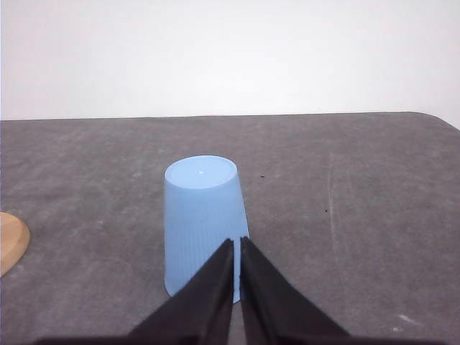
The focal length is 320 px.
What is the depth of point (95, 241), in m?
0.35
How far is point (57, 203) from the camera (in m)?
0.42
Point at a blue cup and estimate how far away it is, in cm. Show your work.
Location: (205, 213)
Edge pixels: (164, 228), (247, 228)
Size in pixels = 247 - 164 = 83 px
True size ≈ 6.7 cm
Distance from the camera = focal length · true size / size in pixels = 320 · 6.7 / 83 = 25.8 cm
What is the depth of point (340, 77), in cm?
67.7
